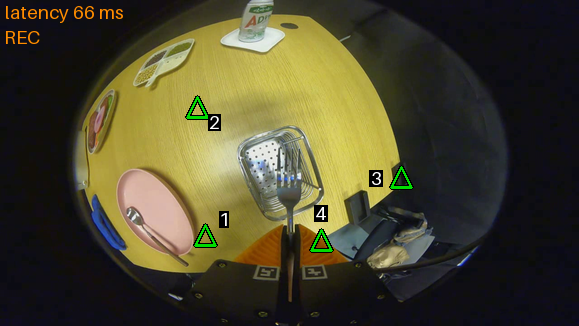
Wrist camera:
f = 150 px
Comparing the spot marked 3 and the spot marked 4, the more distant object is the spot marked 3.
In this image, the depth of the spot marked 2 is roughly 202 millimeters.
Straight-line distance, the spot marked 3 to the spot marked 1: 515 millimeters.
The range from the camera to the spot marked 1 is 210 millimeters.
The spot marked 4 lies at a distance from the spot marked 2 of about 294 millimeters.
